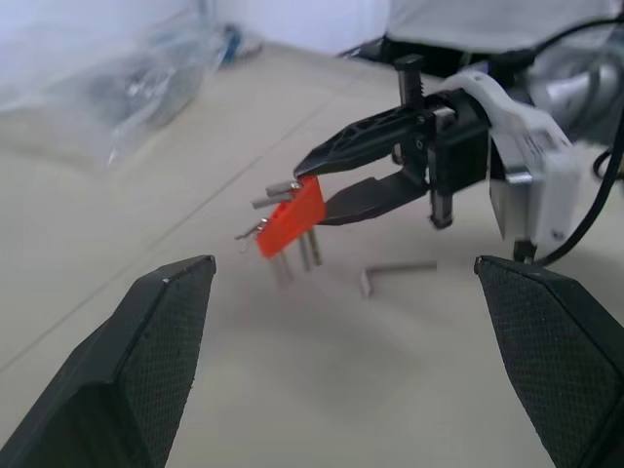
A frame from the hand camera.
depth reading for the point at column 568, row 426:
6.6 cm
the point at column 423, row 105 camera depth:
20.3 cm
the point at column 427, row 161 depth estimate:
20.2 cm
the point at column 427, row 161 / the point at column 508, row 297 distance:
12.8 cm
